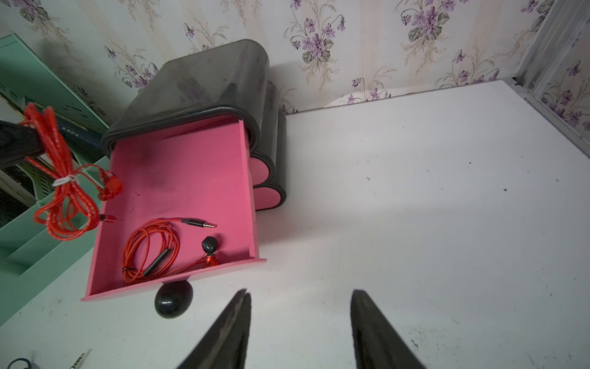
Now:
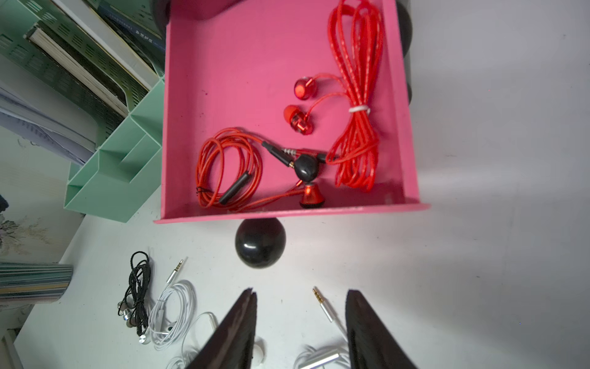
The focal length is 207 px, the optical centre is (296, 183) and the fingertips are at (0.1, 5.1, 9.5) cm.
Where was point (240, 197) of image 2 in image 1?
[160, 269]
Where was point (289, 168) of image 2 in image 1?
[199, 245]
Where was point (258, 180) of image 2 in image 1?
[176, 254]
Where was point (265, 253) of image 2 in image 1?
[177, 305]
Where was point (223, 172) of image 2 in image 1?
[148, 251]
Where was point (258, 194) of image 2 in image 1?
[174, 266]
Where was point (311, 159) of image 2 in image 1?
[213, 239]
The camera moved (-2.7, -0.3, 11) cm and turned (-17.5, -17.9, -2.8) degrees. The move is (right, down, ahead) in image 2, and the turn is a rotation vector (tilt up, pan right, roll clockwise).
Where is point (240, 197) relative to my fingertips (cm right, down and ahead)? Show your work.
Match in image 1: (160, 269)
Lens distortion: small
With the camera's turn undone = (160, 269) rotated by (17.5, 17.9, 2.8) degrees = (243, 191)
Disparity in y = 191 − 197 = -6 px, too small to triangulate
Estimated depth ≈ 15.5 cm
Right of the camera = (x − centre x) × depth / focal length = (240 − 296) × 15.5 / 207 = -4.2 cm
Down from the camera = (y − centre y) × depth / focal length = (197 − 183) × 15.5 / 207 = 1.0 cm
Offset = (right, down, depth) − fingertips = (-4.2, 1.0, 15.5) − (0.1, 5.1, 9.5) = (-4.3, -4.1, 6.0) cm
Between the fingers? no
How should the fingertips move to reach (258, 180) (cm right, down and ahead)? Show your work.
Match in image 1: (176, 254)
Lens distortion: small
With the camera's turn undone = (176, 254) rotated by (17.5, 17.9, 2.8) degrees = (254, 180)
Disparity in x = 254 − 258 = -4 px, too small to triangulate
Estimated depth ≈ 15.0 cm
Right of the camera = (x − centre x) × depth / focal length = (258 − 296) × 15.0 / 207 = -2.8 cm
Down from the camera = (y − centre y) × depth / focal length = (180 − 183) × 15.0 / 207 = -0.2 cm
Offset = (right, down, depth) − fingertips = (-2.8, -0.2, 15.0) − (0.1, 5.1, 9.5) = (-2.9, -5.3, 5.5) cm
Between the fingers? no
